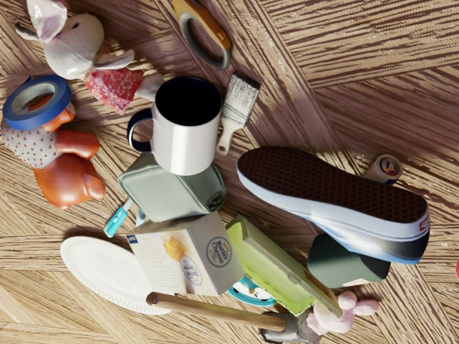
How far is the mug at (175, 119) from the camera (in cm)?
83.5
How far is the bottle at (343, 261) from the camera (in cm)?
89.1
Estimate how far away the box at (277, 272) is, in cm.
99.8
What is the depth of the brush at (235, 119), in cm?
84.2
